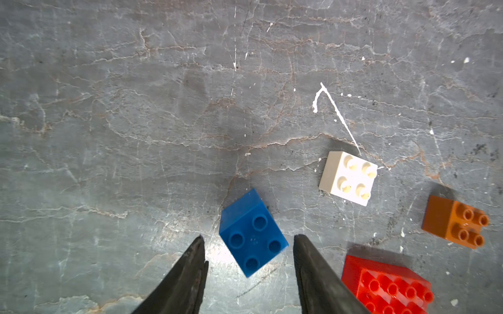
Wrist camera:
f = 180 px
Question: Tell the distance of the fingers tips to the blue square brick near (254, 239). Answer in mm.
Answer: Close to 6 mm.

